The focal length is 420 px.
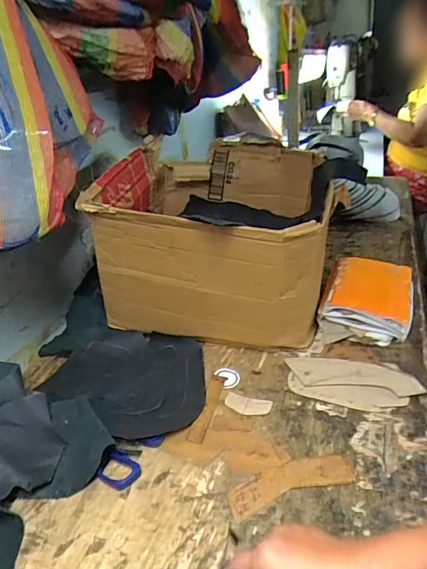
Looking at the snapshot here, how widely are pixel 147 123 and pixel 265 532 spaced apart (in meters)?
0.79

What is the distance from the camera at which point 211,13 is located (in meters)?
0.64

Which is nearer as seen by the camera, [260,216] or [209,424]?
[209,424]

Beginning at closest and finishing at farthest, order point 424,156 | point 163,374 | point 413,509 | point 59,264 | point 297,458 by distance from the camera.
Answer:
point 413,509, point 297,458, point 163,374, point 59,264, point 424,156

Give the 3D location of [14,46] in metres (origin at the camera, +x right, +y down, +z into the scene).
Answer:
(-0.220, -0.263, 0.467)

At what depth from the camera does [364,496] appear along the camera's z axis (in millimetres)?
449

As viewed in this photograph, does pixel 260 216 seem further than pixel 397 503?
Yes

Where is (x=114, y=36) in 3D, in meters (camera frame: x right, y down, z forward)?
(-0.144, -0.361, 0.612)

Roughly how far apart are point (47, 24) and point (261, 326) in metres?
0.50

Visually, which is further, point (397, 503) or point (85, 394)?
point (85, 394)

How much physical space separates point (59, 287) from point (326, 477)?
55.1 centimetres

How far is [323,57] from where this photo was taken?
5.223 feet

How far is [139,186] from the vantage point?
80.4 cm

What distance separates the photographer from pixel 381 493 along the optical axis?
1.481 ft

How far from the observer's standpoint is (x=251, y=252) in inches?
21.82

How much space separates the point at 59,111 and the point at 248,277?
34.0 cm

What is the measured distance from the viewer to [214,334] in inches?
26.02

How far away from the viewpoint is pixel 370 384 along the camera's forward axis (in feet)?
1.92

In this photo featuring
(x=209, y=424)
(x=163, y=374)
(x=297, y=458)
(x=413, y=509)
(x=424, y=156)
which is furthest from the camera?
(x=424, y=156)

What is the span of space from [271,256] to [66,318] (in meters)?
0.43

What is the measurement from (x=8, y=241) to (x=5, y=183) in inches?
2.44

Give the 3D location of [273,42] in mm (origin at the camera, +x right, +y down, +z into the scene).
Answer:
(272, -1092, 1901)

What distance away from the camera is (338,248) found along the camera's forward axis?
97.2 cm
